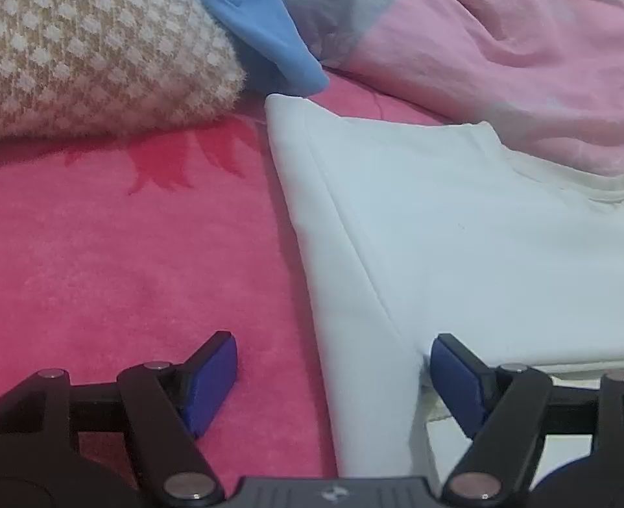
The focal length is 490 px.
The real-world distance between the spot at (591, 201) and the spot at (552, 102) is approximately 4 inches.
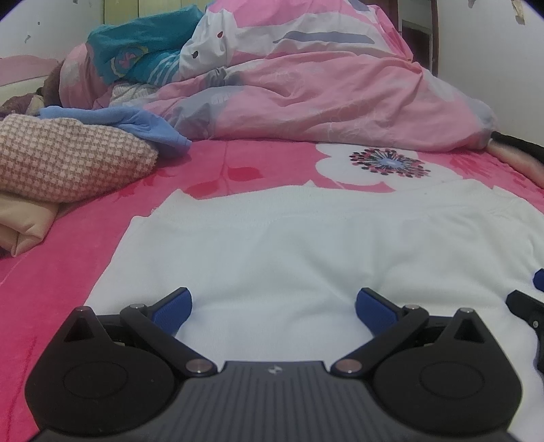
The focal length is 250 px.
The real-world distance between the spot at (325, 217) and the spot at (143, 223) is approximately 6 inches.
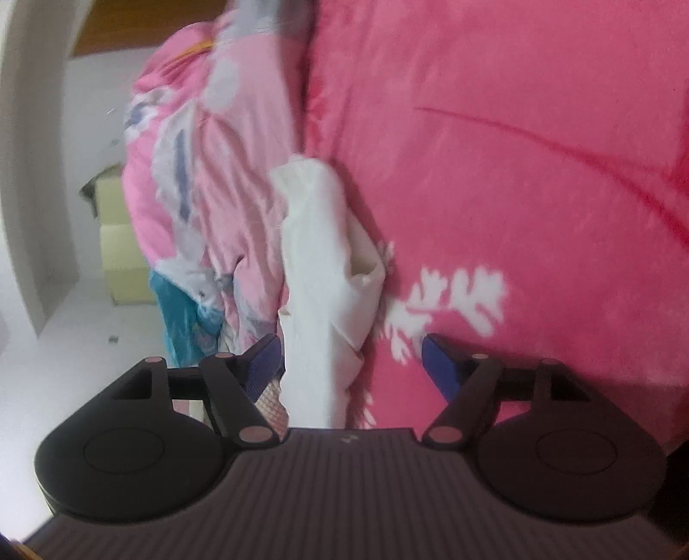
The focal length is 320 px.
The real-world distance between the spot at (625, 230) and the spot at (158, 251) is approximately 39 inches.
